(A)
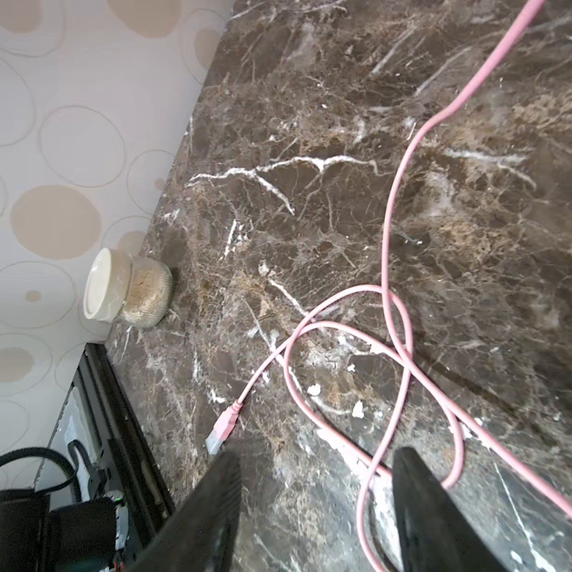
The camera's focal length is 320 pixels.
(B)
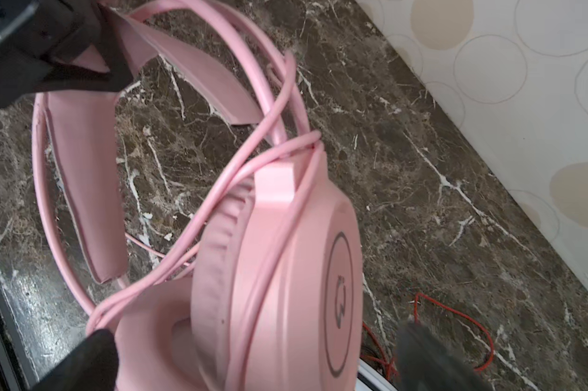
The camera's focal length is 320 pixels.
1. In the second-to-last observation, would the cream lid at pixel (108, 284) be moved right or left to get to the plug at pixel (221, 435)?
Right.
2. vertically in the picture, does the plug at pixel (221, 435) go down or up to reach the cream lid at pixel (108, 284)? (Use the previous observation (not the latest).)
Up.
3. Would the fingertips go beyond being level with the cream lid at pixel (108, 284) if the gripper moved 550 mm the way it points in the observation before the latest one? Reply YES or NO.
YES.
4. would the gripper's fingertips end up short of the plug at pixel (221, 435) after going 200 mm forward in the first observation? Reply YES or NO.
NO.
